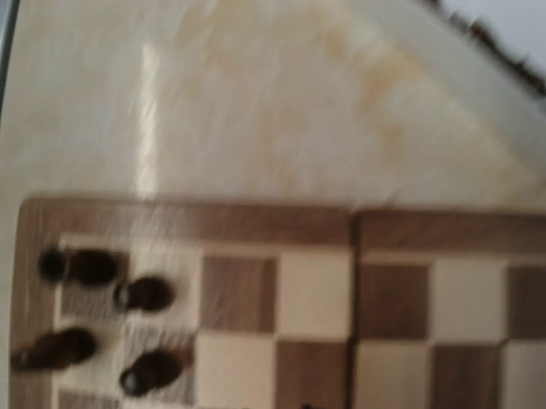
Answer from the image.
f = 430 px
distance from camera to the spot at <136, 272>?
Depth: 0.168m.
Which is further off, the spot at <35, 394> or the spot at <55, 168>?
The spot at <55, 168>, by depth.
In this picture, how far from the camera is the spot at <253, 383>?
0.157m.
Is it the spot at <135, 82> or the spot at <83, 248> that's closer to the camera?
The spot at <83, 248>, by the look of it.
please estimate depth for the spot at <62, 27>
0.221m, roughly.
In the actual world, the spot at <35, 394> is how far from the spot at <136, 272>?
Close to 0.072m.
